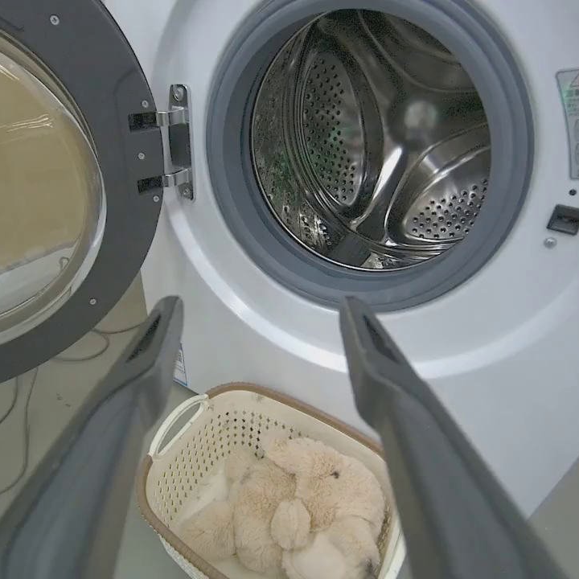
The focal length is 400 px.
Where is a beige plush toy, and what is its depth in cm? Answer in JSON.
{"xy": [297, 521], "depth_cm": 44.7}
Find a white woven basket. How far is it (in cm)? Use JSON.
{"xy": [243, 411], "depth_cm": 60.7}
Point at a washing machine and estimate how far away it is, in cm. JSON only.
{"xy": [471, 162], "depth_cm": 65.8}
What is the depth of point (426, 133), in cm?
68.3
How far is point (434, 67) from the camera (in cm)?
61.7
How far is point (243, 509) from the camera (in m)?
0.49
